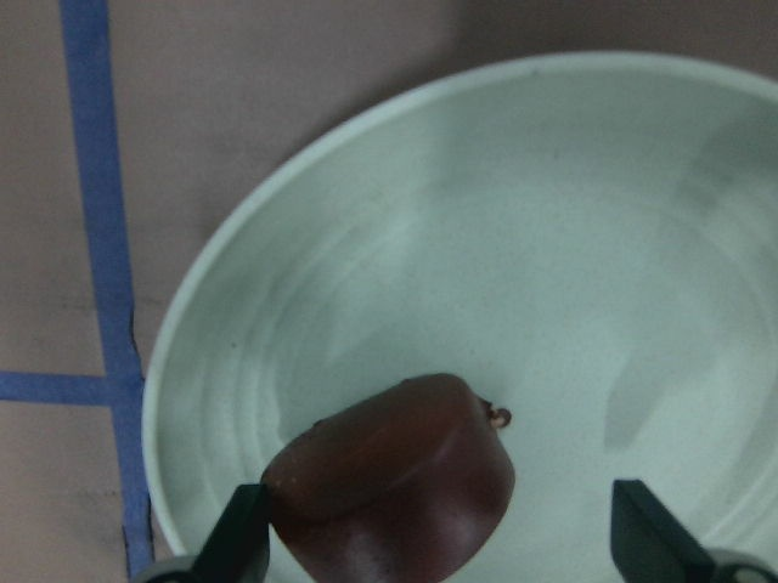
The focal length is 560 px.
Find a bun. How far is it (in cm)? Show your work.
Position in the image: (395, 475)
Endpoints: (286, 546), (501, 443)
Size in pixels = √((501 − 286)² + (546 − 443)²) = 238 px
Real size ≈ 5.7 cm
Distance from the camera = focal length × real size / size in pixels = 560 × 5.7 / 238 = 13.4 cm
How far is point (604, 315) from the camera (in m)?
0.148
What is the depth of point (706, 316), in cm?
14.9
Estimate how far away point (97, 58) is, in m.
0.124
